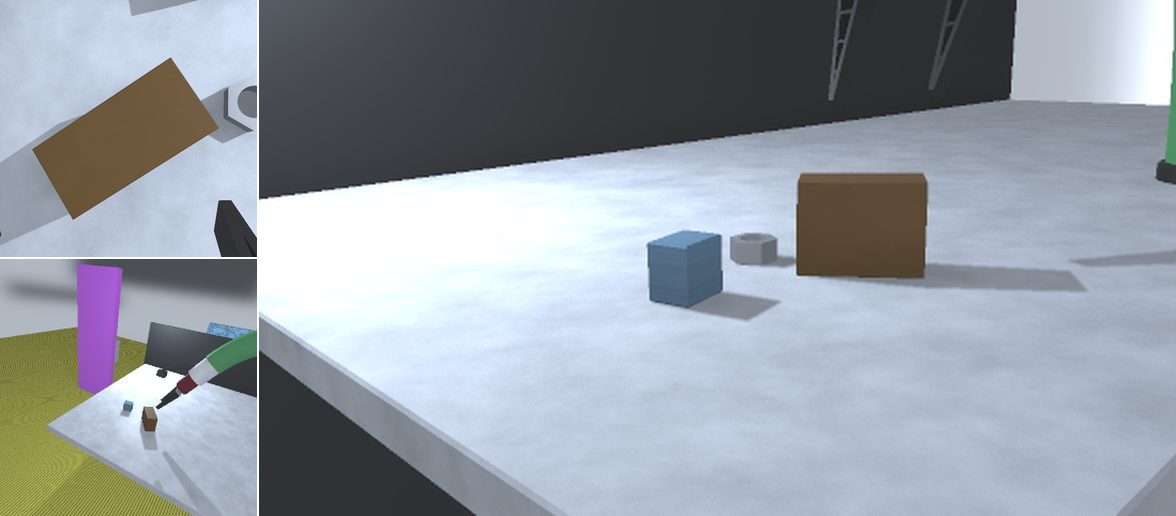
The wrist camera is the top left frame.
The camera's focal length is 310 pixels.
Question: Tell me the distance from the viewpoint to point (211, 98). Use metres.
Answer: 0.222 m

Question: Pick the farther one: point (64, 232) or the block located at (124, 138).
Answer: point (64, 232)

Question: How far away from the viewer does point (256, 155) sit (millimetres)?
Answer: 216 mm

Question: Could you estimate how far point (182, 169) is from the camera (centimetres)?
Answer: 22.1 cm

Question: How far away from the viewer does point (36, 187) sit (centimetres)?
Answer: 23.4 cm

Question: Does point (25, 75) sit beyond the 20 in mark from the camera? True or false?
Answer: false

